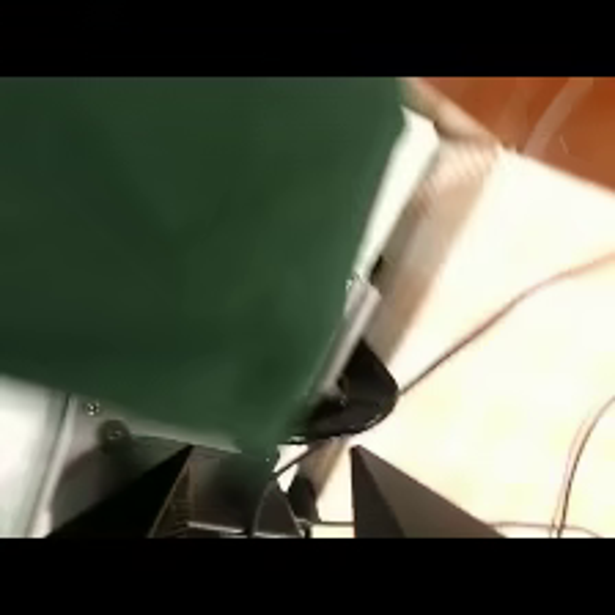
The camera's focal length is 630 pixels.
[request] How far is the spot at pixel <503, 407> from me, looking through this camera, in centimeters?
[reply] The spot at pixel <503, 407> sits about 53.5 cm away.
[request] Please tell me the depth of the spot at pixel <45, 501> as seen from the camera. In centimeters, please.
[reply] Roughly 43.5 cm from the viewpoint.
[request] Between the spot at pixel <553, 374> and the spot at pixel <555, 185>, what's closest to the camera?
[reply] I'd say the spot at pixel <555, 185>.
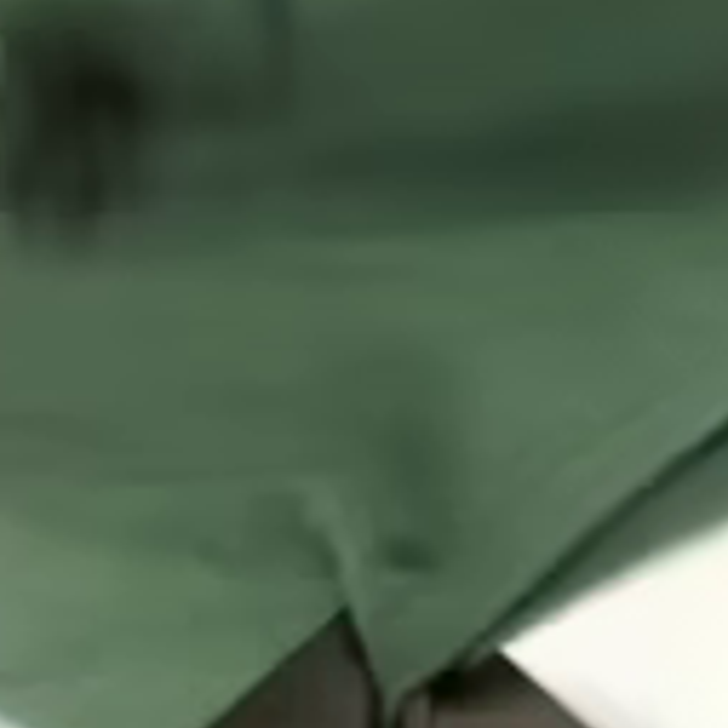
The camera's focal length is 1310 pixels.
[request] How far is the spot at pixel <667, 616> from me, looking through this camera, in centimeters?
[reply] The spot at pixel <667, 616> sits about 37.7 cm away.
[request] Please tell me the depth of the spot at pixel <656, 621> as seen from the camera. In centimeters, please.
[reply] Roughly 37.9 cm from the viewpoint.
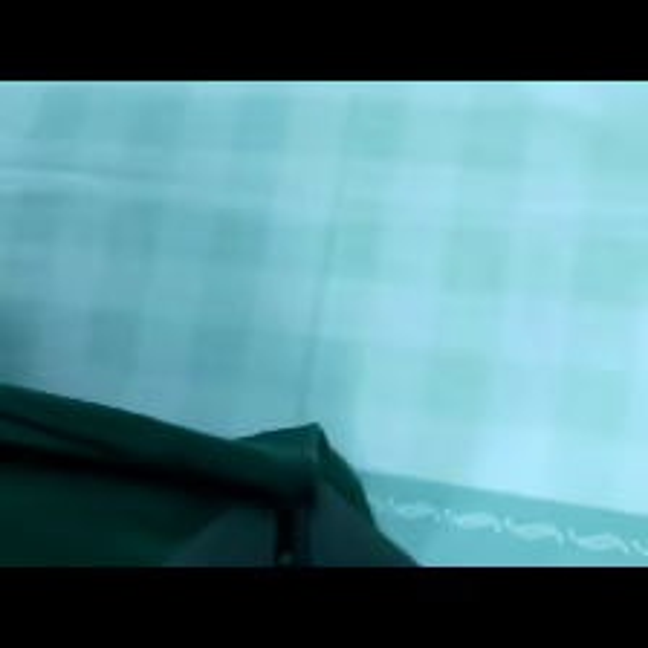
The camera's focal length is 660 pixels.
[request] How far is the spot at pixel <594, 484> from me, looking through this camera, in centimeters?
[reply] The spot at pixel <594, 484> sits about 38.7 cm away.
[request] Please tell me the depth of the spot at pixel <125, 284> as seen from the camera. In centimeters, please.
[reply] Roughly 46.4 cm from the viewpoint.
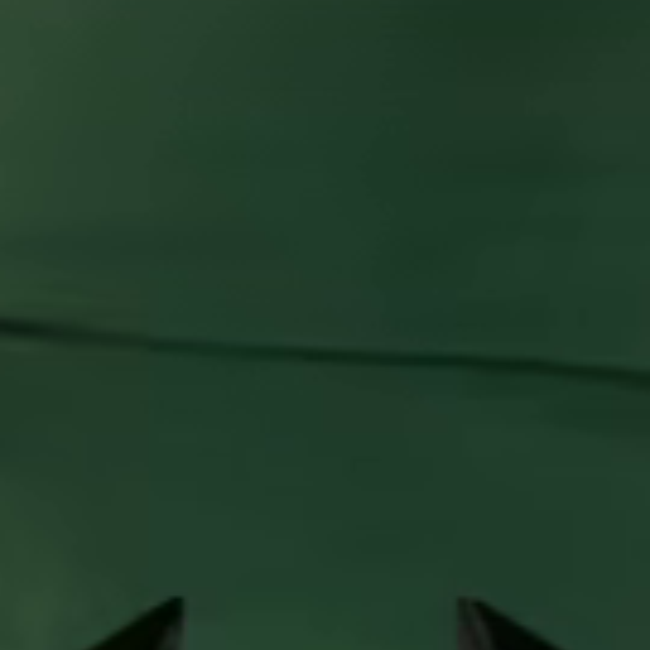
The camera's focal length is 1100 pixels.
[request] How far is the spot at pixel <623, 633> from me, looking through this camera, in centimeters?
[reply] The spot at pixel <623, 633> sits about 28.6 cm away.
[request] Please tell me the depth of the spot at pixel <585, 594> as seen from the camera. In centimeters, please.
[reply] Roughly 29.0 cm from the viewpoint.
